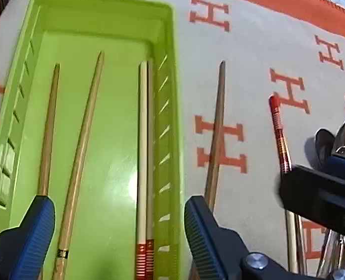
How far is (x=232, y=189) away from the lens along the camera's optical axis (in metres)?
0.24

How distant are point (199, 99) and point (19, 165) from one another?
158 mm

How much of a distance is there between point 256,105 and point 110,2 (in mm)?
161

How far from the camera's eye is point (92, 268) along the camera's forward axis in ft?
0.62

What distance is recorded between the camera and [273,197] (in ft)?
0.83

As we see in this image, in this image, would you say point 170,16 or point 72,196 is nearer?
point 72,196

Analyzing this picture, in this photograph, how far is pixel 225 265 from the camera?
0.08 metres

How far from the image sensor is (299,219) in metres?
0.25

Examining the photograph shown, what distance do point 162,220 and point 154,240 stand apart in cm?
1.8

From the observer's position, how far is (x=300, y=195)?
4.55 inches

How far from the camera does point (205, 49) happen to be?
0.29m

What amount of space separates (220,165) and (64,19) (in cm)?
18.1

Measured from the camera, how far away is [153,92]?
24.7cm

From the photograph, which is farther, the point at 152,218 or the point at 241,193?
the point at 241,193

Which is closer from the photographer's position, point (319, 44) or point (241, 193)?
point (241, 193)

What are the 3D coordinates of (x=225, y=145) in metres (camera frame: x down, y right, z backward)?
(0.004, 0.045, -0.257)

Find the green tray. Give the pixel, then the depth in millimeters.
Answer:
[99, 20], 243 millimeters

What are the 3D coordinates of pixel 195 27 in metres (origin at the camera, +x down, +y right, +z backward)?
(-0.113, 0.026, -0.297)
